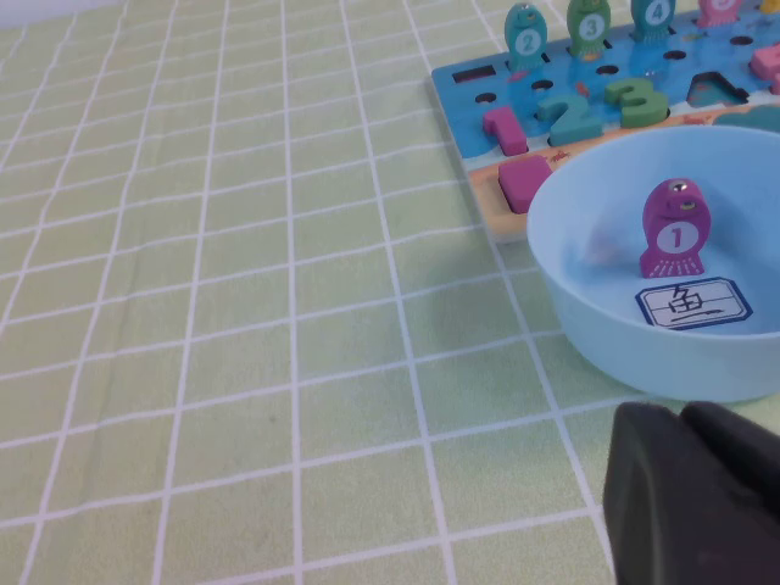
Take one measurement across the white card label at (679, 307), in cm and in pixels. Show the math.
Physical size: about 3.8 cm
Opposite edges: (642, 313), (742, 297)
Size in pixels = sqrt((742 - 642)^2 + (313 - 297)^2) = 101 px
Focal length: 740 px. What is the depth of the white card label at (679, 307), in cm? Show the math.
Depth = focal length * physical size / size in pixels = 740 * 3.8 / 101 = 27.8 cm
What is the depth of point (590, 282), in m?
0.308
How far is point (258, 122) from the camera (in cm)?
47.3
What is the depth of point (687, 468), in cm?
8.9
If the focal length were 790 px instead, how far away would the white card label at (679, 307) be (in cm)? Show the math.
Depth = focal length * physical size / size in pixels = 790 * 3.8 / 101 = 29.7 cm
